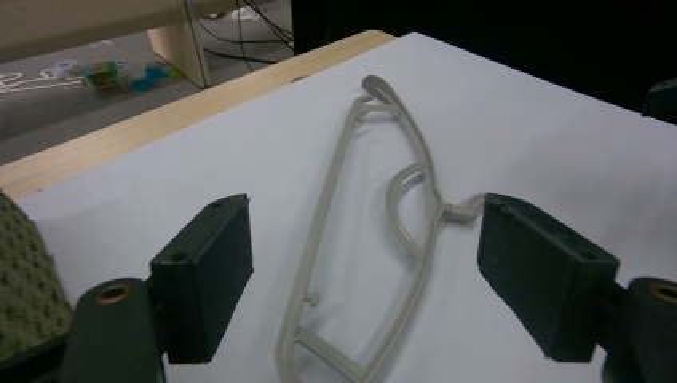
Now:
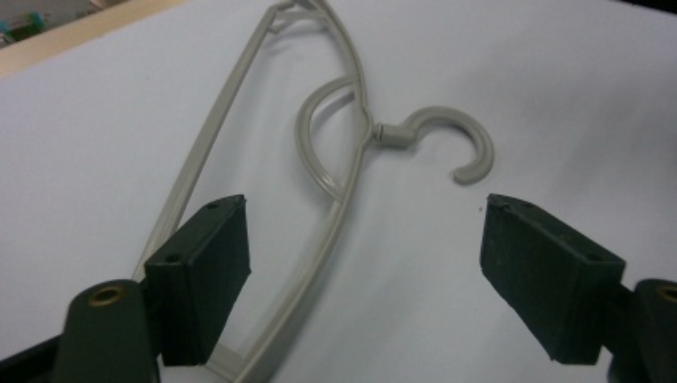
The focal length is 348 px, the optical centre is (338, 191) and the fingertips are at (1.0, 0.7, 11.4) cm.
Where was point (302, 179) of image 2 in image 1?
[389, 241]
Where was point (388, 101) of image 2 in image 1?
[451, 184]
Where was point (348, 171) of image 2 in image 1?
[426, 238]
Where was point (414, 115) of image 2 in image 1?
[473, 198]
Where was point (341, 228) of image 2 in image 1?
[424, 282]
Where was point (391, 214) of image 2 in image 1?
[459, 275]
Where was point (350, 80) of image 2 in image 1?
[424, 165]
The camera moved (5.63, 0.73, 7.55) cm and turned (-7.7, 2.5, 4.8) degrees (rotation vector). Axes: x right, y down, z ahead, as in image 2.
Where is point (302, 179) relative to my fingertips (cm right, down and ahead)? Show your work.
In image 1: (389, 241)
Lens distortion: small
Without the rotation = (389, 241) rotated by (7.7, -2.5, -4.8) degrees = (375, 190)
Disparity in x = 375 - 302 = 73 px
Pixels from centre = 375 - 338 = 37 px
Depth = (focal length * move right - pixels from centre * move ahead) / disparity = (348 * 5.63 - 37 * 7.55) / 73 = (1959.24 - 279.35) / 73 = 1679.89 / 73 = 23.0 cm
Right of the camera = (x - centre x) * depth / focal length = (302 - 338) * 23.0 / 348 = -2.4 cm
Down from the camera = (y - centre y) * depth / focal length = (179 - 191) * 23.0 / 348 = -0.8 cm
From the fingertips = (right, down, depth) - fingertips = (-2.4, -0.8, 23.0) - (1.0, 0.7, 11.4) = (-3.4, -1.5, 11.6) cm
Between the fingers? no
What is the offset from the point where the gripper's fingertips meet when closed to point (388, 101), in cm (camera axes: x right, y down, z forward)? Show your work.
In image 1: (451, 184)
Lens distortion: small
Without the rotation = (451, 184) rotated by (7.7, -2.5, -4.8) degrees = (433, 128)
Disparity in x = 433 - 388 = 45 px
Pixels from centre = 433 - 338 = 95 px
Depth = (focal length * move right - pixels from centre * move ahead) / disparity = (348 * 5.63 - 95 * 7.55) / 45 = (1959.24 - 717.25) / 45 = 1241.99 / 45 = 27.6 cm
Right of the camera = (x - centre x) * depth / focal length = (388 - 338) * 27.6 / 348 = 4.0 cm
Down from the camera = (y - centre y) * depth / focal length = (101 - 191) * 27.6 / 348 = -7.1 cm
From the fingertips = (right, down, depth) - fingertips = (4.0, -7.1, 27.6) - (1.0, 0.7, 11.4) = (3.0, -7.8, 16.2) cm
Between the fingers? no
